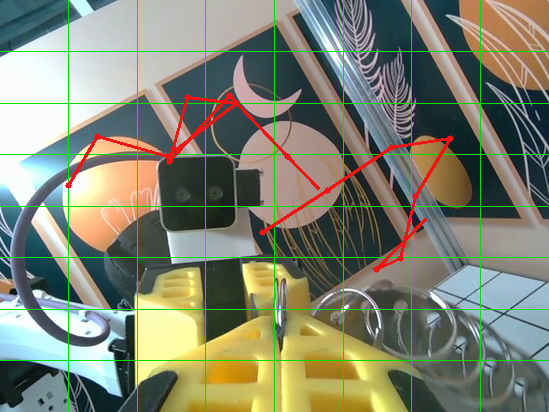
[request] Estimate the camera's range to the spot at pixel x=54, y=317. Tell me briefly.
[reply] About 33.9 cm from the camera.
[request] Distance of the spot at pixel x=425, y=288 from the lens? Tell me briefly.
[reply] Approximately 83.5 cm.
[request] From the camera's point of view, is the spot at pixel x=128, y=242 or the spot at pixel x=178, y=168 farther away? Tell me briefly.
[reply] The spot at pixel x=128, y=242 is farther.
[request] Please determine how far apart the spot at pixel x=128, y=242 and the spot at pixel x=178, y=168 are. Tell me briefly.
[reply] Roughly 10.4 cm in a straight line.
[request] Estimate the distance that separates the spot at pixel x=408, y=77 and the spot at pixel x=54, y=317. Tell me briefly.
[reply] About 68.8 cm.
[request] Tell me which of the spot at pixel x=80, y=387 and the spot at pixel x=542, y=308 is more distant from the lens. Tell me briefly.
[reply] It would be the spot at pixel x=80, y=387.
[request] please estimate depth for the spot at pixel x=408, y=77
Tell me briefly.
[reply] Around 66.0 cm.
